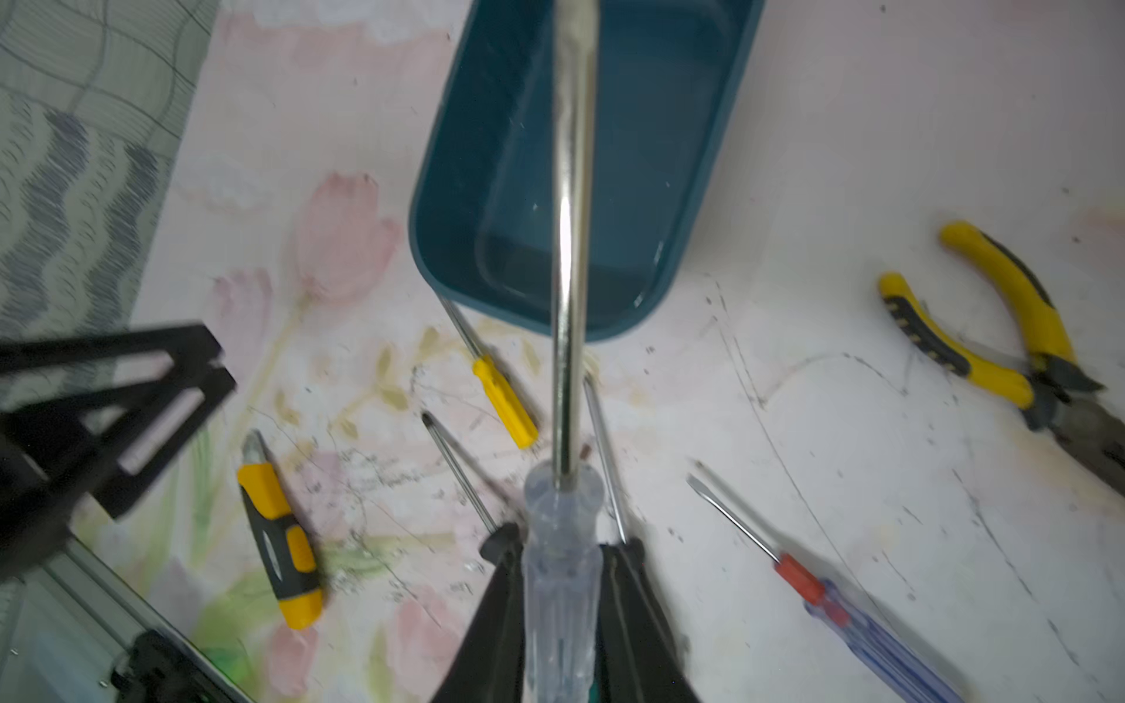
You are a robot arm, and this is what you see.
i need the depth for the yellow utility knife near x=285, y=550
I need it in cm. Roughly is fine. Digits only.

31

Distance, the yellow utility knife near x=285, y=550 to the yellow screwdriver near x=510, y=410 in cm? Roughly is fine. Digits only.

22

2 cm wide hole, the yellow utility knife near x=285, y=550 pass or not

no

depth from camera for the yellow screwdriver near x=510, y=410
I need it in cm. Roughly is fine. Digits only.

27

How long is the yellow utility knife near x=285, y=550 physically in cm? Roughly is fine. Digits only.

16

